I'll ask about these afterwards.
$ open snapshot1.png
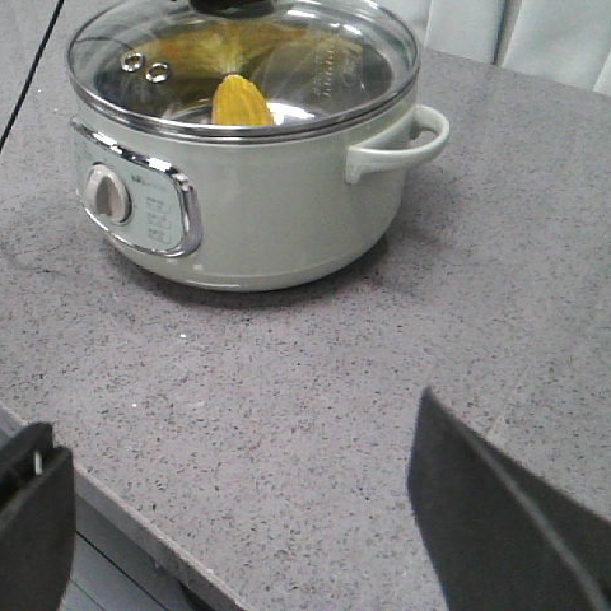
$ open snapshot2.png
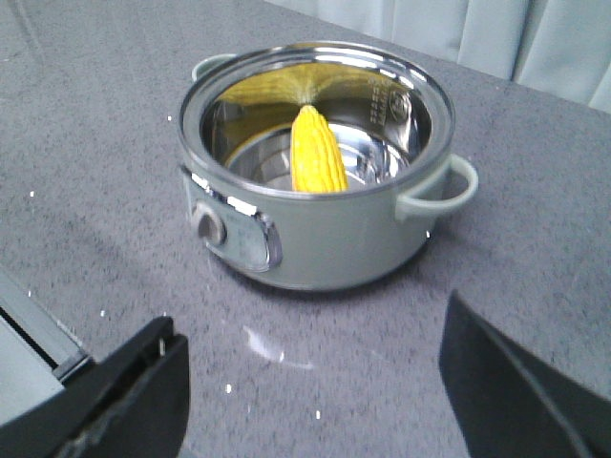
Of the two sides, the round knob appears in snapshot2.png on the left.
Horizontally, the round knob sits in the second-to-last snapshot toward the left.
